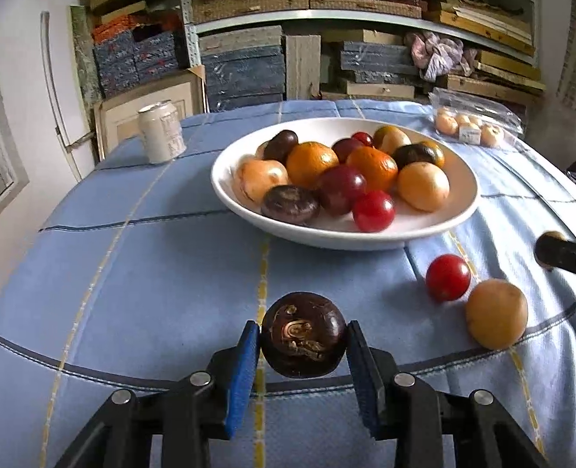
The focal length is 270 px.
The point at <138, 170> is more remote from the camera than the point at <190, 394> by 30 cm.
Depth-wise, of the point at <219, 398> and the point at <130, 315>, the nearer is the point at <219, 398>.
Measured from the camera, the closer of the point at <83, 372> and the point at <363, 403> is the point at <363, 403>.
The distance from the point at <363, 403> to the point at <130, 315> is 17 cm.
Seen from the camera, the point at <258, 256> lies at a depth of 20 cm.
